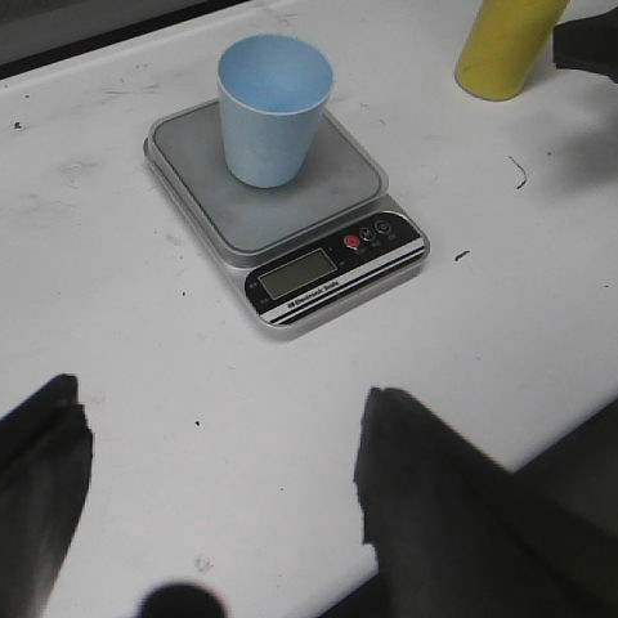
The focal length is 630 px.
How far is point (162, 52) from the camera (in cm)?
59.5
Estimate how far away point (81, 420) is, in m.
0.112
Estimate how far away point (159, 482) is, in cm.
37.6
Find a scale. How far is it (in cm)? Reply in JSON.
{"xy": [308, 247], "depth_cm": 45.2}
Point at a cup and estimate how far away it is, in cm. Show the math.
Location: (274, 76)
Opposite edges: (275, 35), (275, 186)
Size in the image = 186 − 35 = 151 px
Physical size ≈ 9.9 cm
Distance from the camera = focal length × physical size ÷ size in the image = 630 × 9.9 ÷ 151 = 41.3 cm
